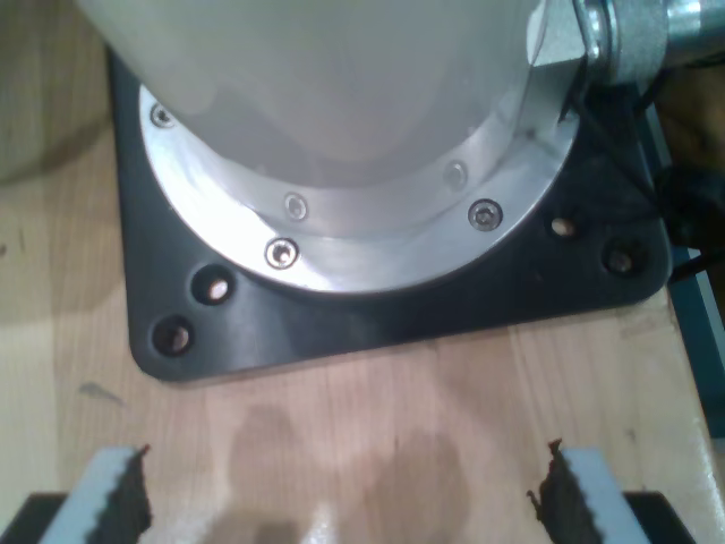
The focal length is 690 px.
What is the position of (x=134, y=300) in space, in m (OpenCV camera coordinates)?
(-0.064, 0.007, 0.194)

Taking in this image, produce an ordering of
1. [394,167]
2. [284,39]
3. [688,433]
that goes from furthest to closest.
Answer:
1. [688,433]
2. [394,167]
3. [284,39]

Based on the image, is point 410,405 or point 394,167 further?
point 410,405

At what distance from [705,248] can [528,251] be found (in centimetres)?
4.6

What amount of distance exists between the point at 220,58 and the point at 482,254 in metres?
0.093

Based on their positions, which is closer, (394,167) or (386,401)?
(394,167)

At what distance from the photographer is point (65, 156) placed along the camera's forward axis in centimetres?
21.3

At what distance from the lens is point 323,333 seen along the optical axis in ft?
0.616

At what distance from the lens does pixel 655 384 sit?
0.181 metres

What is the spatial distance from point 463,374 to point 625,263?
0.174 ft

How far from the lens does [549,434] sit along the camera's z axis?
18.0 centimetres

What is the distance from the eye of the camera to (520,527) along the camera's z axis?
0.575 feet

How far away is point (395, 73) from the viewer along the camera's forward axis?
0.114 m

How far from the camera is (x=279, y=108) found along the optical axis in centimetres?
11.9

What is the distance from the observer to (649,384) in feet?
0.593

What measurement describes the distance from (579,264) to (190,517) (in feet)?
0.403

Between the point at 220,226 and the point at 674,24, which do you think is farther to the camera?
the point at 220,226

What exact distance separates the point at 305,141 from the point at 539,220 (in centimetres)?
8.4

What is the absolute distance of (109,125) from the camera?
0.704 ft

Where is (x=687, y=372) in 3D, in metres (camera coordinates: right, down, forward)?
(0.084, 0.025, 0.180)

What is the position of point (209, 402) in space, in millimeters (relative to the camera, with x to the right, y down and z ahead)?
(-43, 34, 190)

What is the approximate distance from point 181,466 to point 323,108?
0.369 ft

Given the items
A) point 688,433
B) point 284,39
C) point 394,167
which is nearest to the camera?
point 284,39
